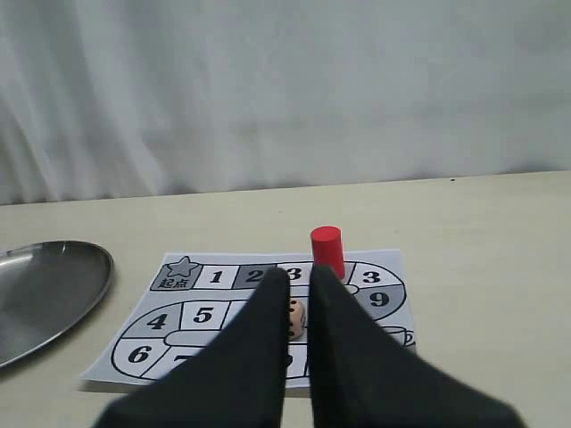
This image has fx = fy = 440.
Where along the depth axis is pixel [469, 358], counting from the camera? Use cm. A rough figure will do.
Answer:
Estimated at 37 cm.
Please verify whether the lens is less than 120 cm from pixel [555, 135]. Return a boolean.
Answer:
True
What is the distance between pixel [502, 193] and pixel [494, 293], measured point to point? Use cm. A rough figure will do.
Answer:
roughly 24 cm
